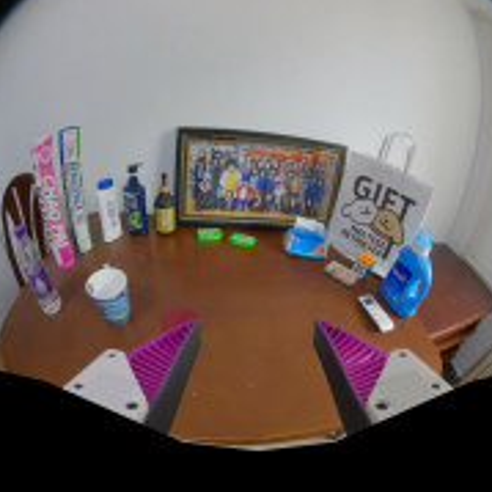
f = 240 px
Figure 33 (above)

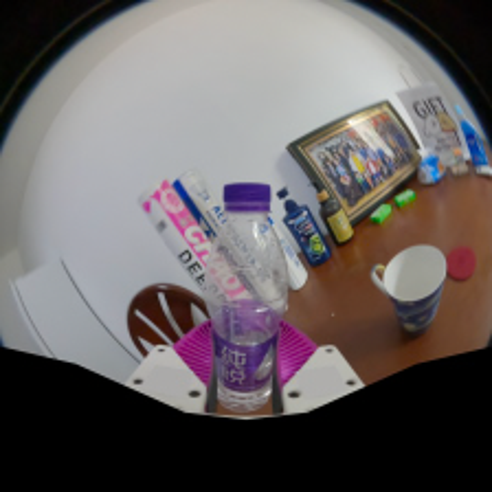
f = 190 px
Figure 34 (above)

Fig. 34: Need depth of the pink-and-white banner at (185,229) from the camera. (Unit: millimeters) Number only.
295

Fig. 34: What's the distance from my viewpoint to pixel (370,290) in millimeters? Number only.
312

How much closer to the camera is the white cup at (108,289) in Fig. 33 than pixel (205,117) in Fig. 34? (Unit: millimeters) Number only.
100

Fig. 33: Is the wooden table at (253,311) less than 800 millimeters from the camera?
yep

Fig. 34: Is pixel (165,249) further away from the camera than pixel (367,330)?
yep

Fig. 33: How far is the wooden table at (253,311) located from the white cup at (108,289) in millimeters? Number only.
342

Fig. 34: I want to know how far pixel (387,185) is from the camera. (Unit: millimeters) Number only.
539

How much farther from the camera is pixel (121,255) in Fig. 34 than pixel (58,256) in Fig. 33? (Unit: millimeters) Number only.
169

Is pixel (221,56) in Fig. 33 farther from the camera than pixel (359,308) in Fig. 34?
yep

